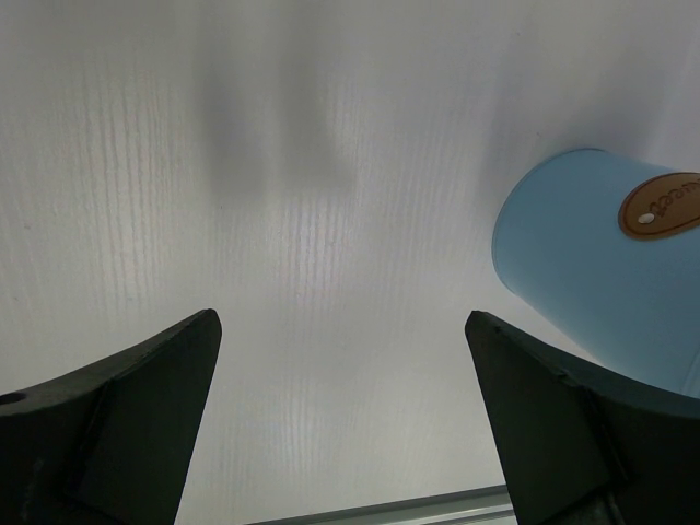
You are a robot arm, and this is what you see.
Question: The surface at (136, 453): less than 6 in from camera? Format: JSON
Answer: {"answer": true}

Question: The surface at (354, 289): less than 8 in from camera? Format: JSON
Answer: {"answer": false}

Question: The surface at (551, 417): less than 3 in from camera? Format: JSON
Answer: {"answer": false}

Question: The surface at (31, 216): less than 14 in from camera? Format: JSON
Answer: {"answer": true}

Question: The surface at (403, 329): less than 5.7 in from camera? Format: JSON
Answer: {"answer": false}

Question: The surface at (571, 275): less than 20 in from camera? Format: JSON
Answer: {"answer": true}

